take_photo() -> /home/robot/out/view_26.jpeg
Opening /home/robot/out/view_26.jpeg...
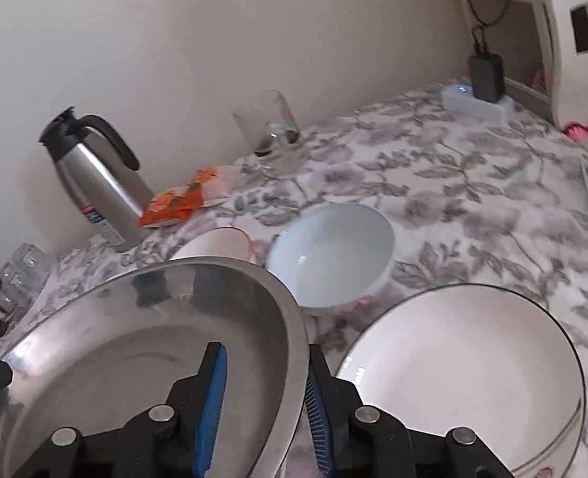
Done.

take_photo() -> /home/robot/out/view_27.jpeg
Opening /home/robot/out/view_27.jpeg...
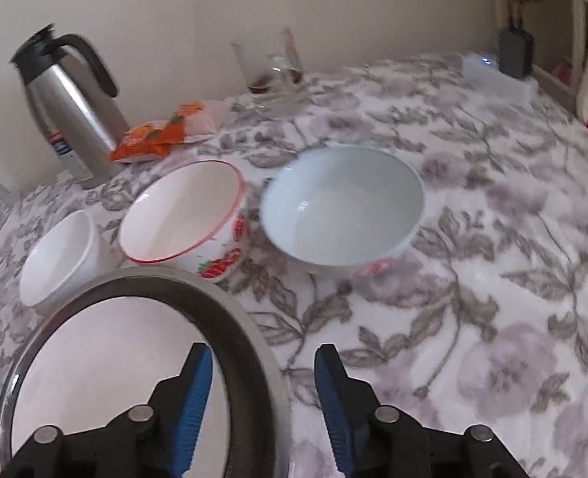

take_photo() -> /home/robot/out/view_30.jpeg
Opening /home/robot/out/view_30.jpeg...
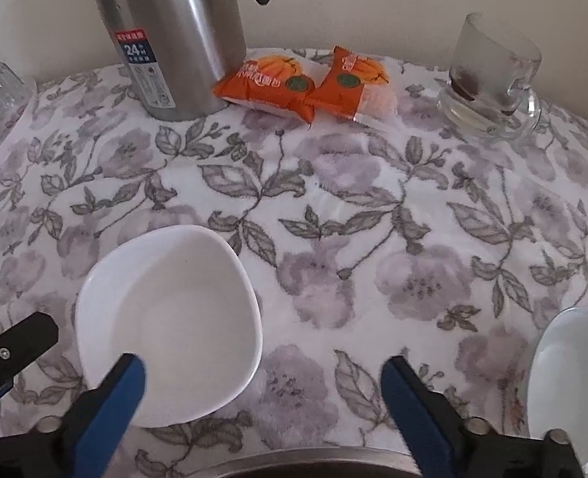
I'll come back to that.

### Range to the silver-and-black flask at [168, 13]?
The silver-and-black flask at [168, 13] sits about 0.209 metres away.

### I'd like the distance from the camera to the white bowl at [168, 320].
The camera is 0.218 metres from the white bowl at [168, 320].

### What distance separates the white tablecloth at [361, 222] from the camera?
About 0.250 metres.

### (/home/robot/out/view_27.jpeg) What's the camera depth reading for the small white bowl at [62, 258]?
Roughly 0.309 metres from the viewpoint.

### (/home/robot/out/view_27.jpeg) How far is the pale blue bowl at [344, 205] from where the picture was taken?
About 0.252 metres from the camera.

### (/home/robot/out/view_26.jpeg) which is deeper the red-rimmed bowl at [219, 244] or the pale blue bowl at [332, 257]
The farther one is the red-rimmed bowl.

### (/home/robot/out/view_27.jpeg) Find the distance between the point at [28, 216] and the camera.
It's 0.489 metres away.

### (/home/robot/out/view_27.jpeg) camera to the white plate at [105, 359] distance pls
About 0.197 metres from the camera.

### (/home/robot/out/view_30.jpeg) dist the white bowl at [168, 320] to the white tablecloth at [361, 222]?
I get 0.162 metres.

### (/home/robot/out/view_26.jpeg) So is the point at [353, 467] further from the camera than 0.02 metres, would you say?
Yep

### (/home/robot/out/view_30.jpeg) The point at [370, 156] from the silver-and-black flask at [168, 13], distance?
Around 0.211 metres.

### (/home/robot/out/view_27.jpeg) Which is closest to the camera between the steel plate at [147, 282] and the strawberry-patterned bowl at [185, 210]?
The steel plate is closer.

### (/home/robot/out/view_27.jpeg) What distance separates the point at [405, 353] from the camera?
0.191 metres.

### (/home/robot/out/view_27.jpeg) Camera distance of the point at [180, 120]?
About 0.413 metres.

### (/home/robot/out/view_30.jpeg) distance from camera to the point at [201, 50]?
I'd say 0.252 metres.

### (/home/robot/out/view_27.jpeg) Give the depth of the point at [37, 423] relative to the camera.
Somewhere near 0.153 metres.

